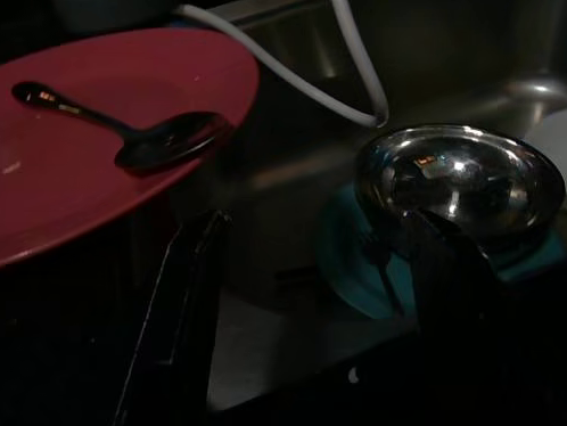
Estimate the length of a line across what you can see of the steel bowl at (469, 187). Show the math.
Physical size ~ 16.4 cm
Edges: (355, 189), (564, 187)
Size in pixels = sqrt((564 - 355)**2 + (189 - 187)**2) = 209 px
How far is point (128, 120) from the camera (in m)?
0.24
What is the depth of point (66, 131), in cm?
24.0
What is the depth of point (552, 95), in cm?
52.4
